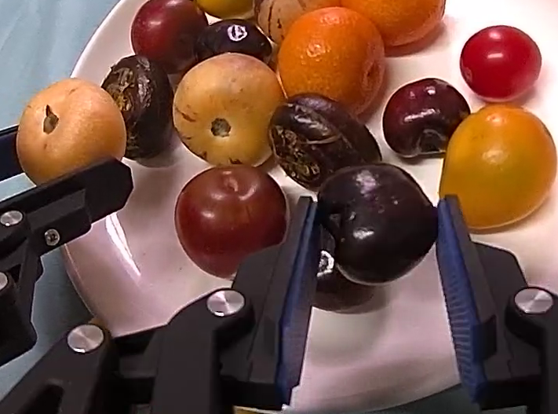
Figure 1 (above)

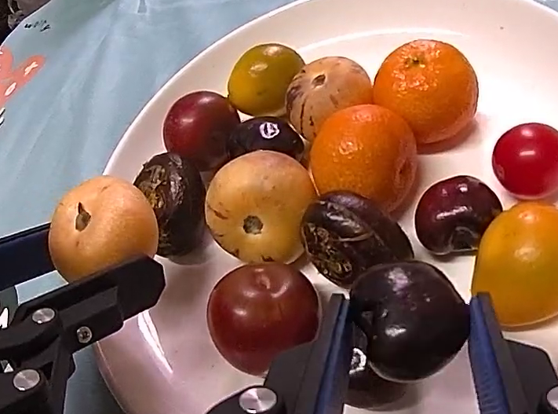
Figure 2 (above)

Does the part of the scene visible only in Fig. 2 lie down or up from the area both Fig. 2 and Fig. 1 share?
Up
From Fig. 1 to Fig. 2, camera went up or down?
Up
